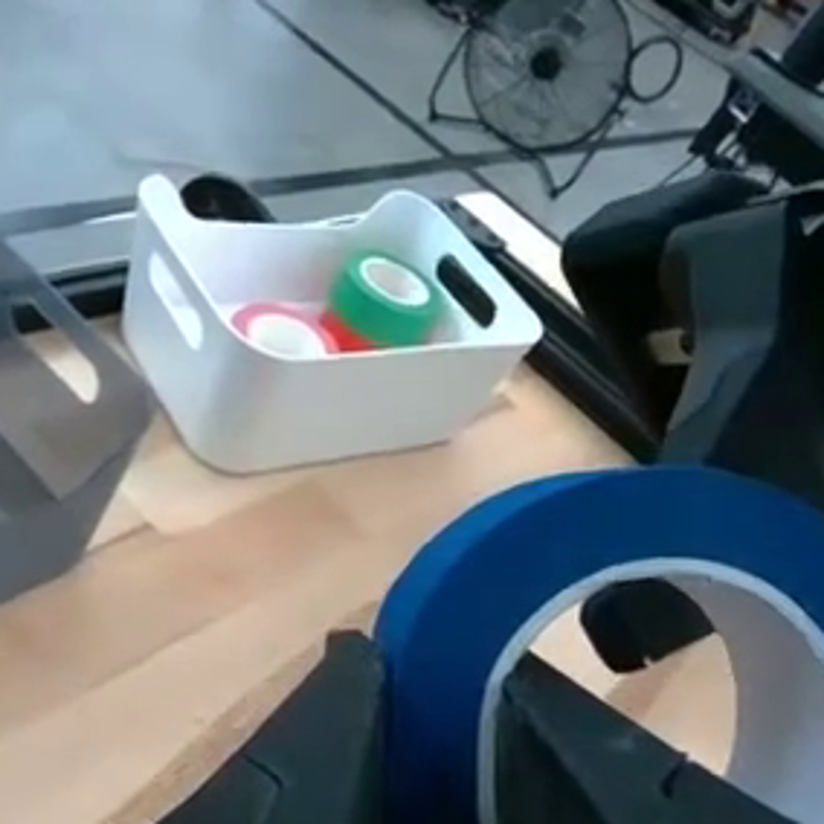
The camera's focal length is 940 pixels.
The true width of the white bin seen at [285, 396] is twenty-four centimetres.
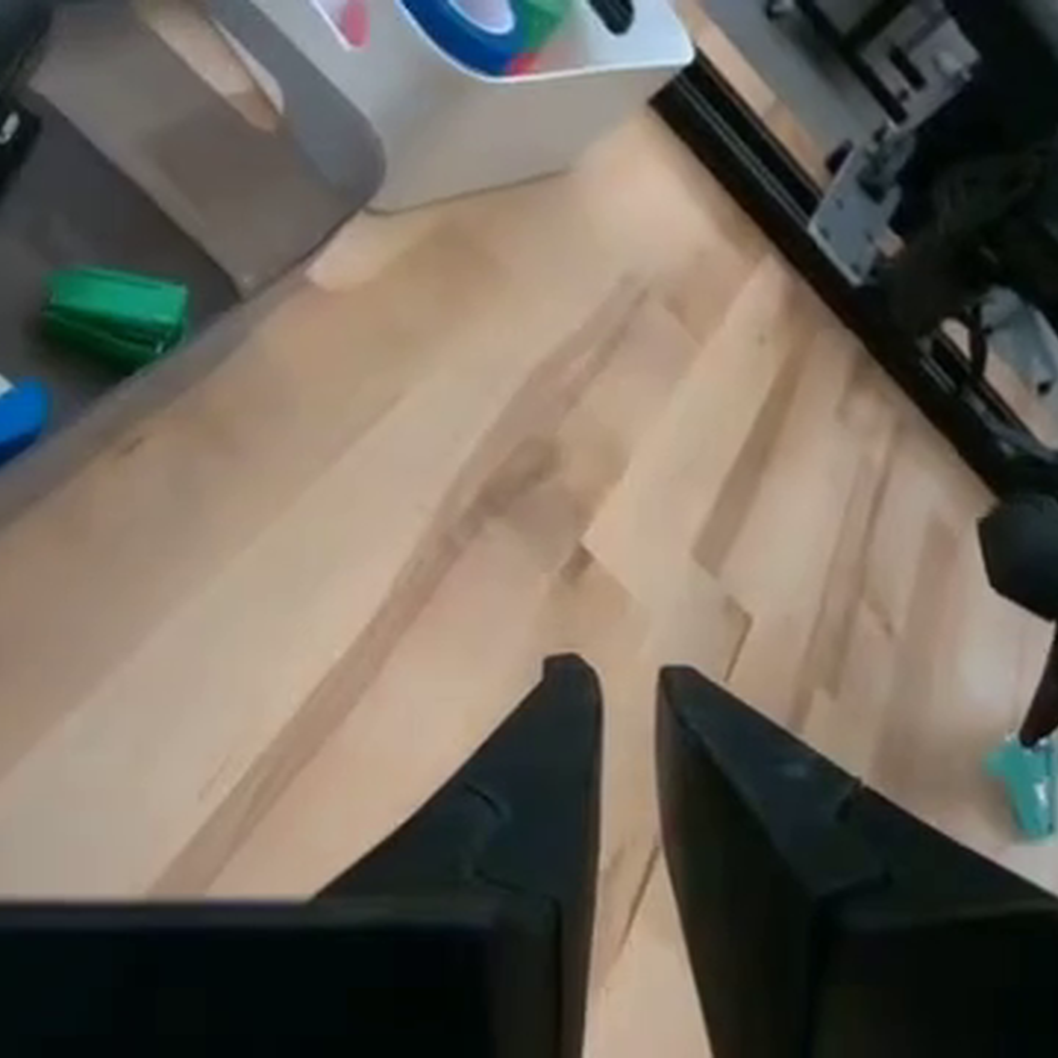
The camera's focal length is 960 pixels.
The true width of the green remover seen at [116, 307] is four centimetres.
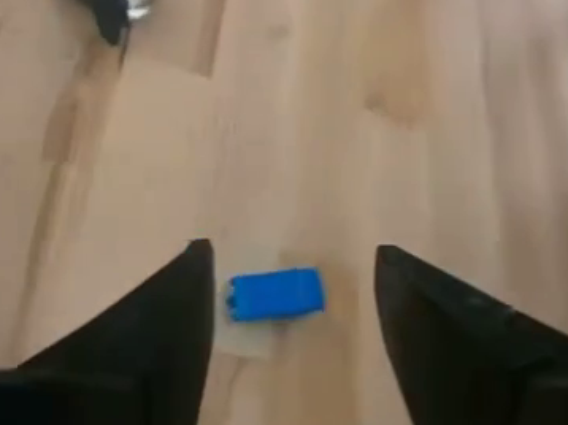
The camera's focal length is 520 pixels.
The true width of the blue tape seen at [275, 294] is two centimetres.
